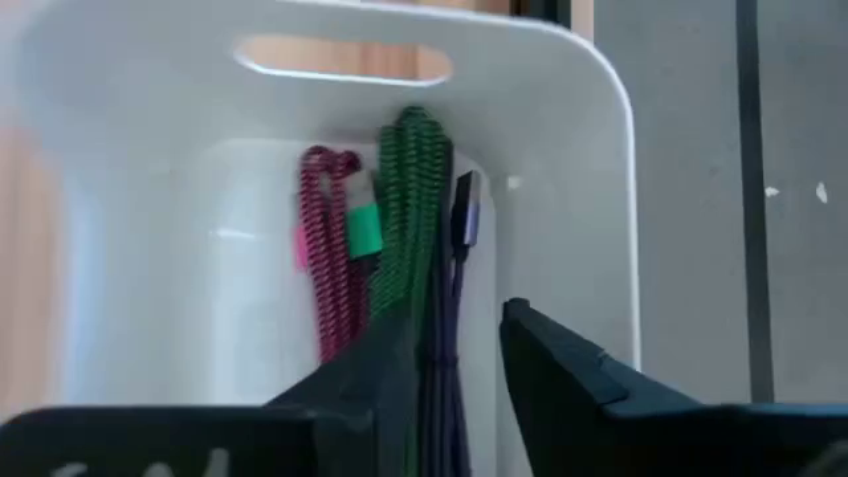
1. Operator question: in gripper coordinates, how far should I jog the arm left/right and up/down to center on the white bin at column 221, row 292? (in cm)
Left 8.9 cm, down 2.3 cm.
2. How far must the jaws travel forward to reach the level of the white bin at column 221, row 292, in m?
0.056 m.
